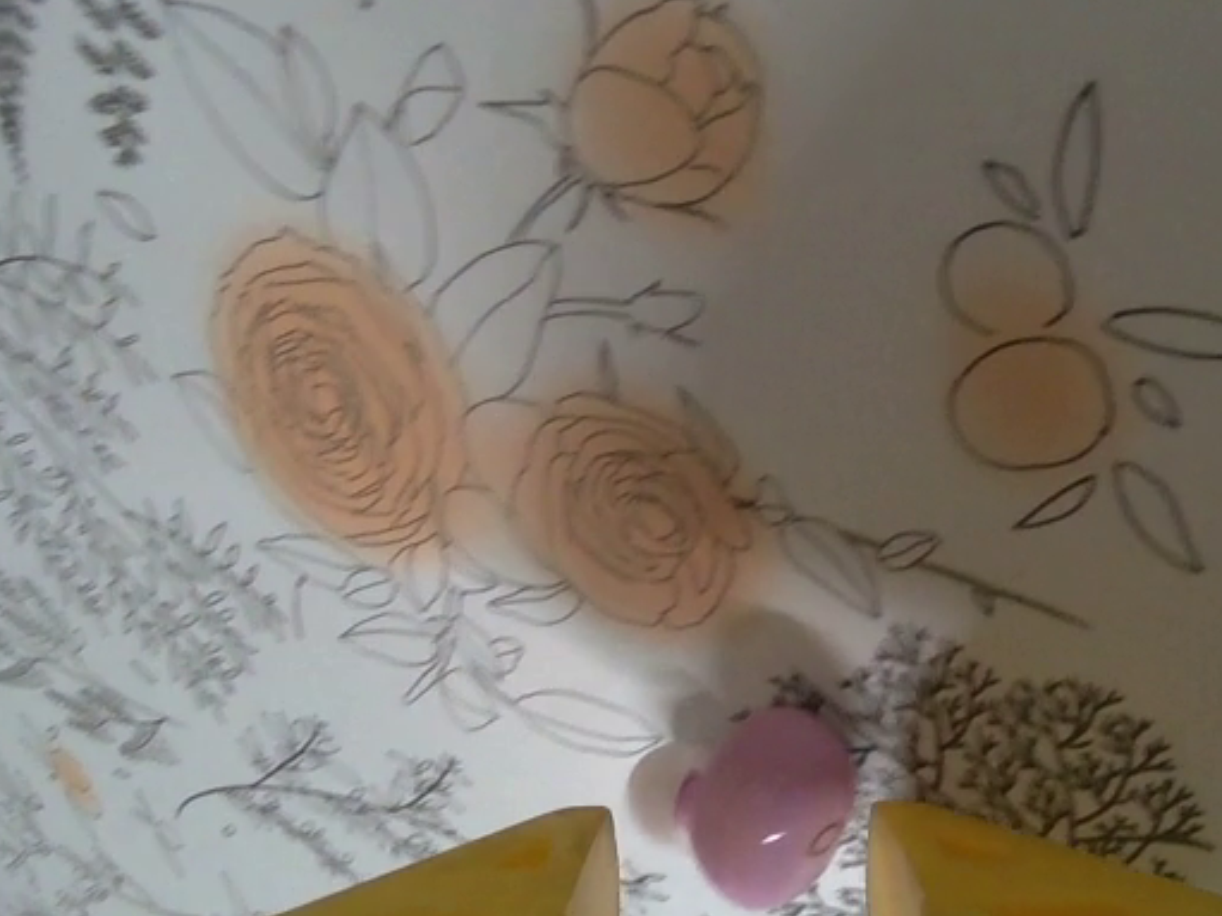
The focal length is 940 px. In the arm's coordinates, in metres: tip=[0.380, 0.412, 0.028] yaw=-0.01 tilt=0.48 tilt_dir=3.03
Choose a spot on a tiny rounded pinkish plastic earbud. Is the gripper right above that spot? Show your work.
Tiny rounded pinkish plastic earbud: pixel (764, 811)
Where the gripper would land: (743, 845)
Gap right in the picture ≈ 0.002 m
Gap up in the picture ≈ 0.004 m
Picture right, in the arm's axes = (cos(yaw), sin(yaw)) = (cos(-0.01), sin(-0.01)) = (1.000, -0.010)
Picture up, in the arm's axes = (-sin(yaw), cos(yaw)) = (0.010, 1.000)
Move = gap right × picture right + gap up × picture up = 0.002 × (1.000, -0.010) + 0.004 × (0.010, 1.000) = (0.002, 0.004) m
New position = tip + move = (0.380, 0.412) + (0.002, 0.004) = (0.382, 0.416) m
Length of the move = √(0.002² + 0.004²) = 0.004 m
Lined up (within 0.02 m)? 0.004 < 0.02, so yes
